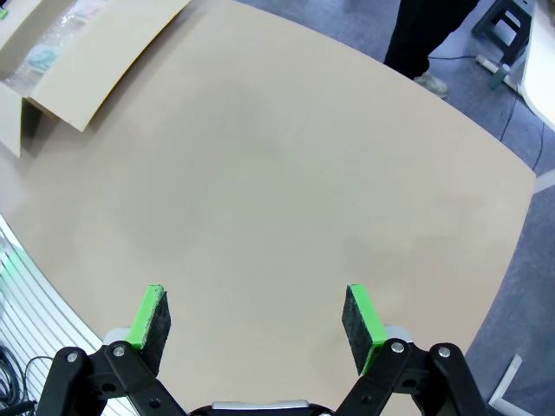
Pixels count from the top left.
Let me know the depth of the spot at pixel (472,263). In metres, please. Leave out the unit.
0.382
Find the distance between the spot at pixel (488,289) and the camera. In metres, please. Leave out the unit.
0.372
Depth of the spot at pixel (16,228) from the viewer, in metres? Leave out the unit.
0.432
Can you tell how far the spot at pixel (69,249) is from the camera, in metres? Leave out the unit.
0.418
